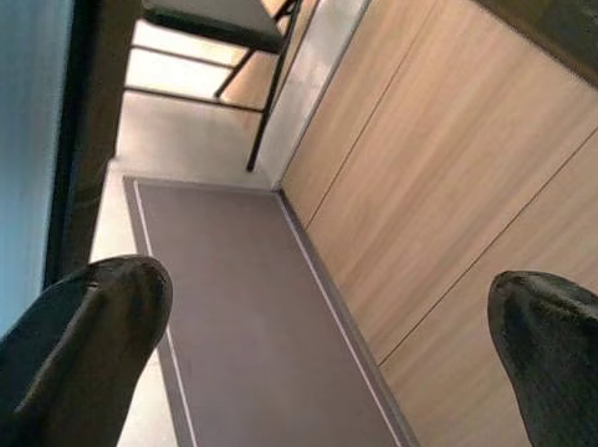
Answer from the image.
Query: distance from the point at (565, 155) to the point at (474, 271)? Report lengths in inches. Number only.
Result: 10.2
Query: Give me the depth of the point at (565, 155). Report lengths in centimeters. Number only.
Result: 84.0
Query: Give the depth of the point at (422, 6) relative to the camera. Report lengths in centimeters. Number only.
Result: 109.4
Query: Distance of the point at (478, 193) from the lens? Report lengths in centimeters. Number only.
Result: 96.8
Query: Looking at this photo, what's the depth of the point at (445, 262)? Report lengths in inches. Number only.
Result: 40.5
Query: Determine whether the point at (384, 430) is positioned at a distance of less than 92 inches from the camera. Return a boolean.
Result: True
